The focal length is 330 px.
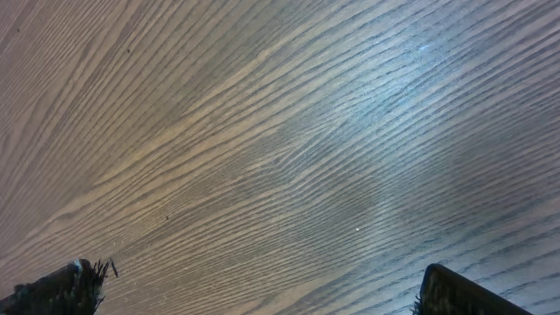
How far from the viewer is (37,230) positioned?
1.217 ft

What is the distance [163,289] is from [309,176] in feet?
0.600

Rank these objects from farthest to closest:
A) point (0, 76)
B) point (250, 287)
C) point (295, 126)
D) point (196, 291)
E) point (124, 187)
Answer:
point (0, 76) → point (124, 187) → point (196, 291) → point (250, 287) → point (295, 126)

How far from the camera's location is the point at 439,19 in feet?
0.630

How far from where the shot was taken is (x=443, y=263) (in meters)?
0.203

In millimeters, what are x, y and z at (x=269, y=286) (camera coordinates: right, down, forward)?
(-8, 101, 252)

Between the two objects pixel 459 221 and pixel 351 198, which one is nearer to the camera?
pixel 459 221

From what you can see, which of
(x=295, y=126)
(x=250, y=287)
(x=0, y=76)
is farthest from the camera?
(x=0, y=76)

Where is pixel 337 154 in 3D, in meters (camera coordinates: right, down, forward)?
(0.039, -0.002, 0.222)

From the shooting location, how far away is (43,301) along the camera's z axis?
0.070 m

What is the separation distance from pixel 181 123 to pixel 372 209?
16.7 cm

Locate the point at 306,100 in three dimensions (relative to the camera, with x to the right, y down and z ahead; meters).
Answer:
(0.018, -0.040, 0.228)

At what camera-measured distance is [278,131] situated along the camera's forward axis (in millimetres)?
238

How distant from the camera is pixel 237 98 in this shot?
24.9cm

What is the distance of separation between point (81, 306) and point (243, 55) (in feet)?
0.654

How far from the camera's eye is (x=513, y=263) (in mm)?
188

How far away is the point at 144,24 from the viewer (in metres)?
0.279

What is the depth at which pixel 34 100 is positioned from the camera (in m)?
0.352

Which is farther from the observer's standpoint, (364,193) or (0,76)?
(0,76)

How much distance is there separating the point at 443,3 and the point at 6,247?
1.775ft

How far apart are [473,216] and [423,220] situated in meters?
0.027

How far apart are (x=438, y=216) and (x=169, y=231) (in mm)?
217

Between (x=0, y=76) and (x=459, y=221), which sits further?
(x=0, y=76)
